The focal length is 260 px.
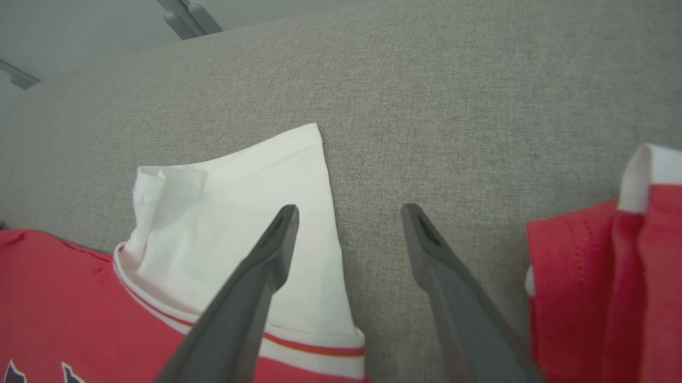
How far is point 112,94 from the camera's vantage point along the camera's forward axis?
26.0 centimetres

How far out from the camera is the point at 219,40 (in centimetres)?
23.7

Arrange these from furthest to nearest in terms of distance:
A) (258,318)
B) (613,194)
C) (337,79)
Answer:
(337,79) > (613,194) > (258,318)

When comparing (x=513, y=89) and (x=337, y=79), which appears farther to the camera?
(x=337, y=79)

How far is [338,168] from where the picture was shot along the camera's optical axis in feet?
0.488

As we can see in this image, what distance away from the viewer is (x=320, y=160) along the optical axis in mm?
151

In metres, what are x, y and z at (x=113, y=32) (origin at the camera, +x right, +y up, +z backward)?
(-0.529, 0.367, -0.584)

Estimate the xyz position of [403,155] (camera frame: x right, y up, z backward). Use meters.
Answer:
(0.033, 0.018, -0.140)

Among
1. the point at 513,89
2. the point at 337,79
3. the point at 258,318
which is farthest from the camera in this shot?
the point at 337,79

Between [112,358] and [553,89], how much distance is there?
0.925ft

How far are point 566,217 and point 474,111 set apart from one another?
0.236ft

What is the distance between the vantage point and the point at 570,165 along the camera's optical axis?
0.377ft

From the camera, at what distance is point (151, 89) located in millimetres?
240

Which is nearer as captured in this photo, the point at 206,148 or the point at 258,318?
the point at 258,318

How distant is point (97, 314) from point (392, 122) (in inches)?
8.54

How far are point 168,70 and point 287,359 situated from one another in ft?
0.876

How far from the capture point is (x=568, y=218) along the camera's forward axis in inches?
3.37

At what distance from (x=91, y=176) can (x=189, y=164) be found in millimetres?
113

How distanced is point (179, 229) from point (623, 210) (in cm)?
19.1

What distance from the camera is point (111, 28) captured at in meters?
0.576

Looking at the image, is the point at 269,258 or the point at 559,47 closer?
the point at 269,258

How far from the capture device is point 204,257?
0.470 ft

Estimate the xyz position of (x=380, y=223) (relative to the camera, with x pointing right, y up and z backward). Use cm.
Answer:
(2.0, -1.7, -13.1)
